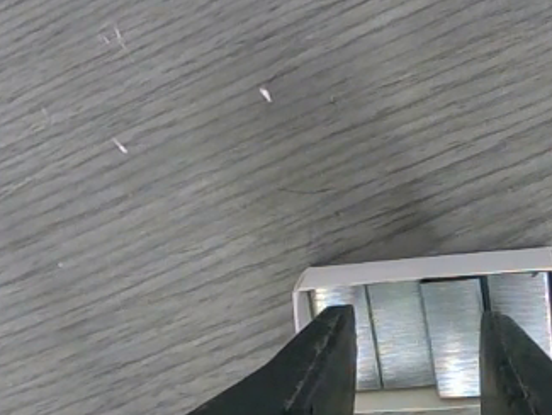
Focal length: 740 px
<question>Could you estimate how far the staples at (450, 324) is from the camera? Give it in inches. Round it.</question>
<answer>I'd say 6 inches.</answer>
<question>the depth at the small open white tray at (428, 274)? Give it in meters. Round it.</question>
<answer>It's roughly 0.15 meters from the lens.</answer>
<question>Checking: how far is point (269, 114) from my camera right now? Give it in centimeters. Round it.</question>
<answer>Looks like 16 centimeters.</answer>
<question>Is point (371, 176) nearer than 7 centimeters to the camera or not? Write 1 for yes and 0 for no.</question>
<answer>0</answer>
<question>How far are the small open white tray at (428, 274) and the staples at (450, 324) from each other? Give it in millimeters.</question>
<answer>Just about 11 millimeters.</answer>
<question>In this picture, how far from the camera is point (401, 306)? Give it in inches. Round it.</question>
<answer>The camera is 6 inches from point (401, 306).</answer>
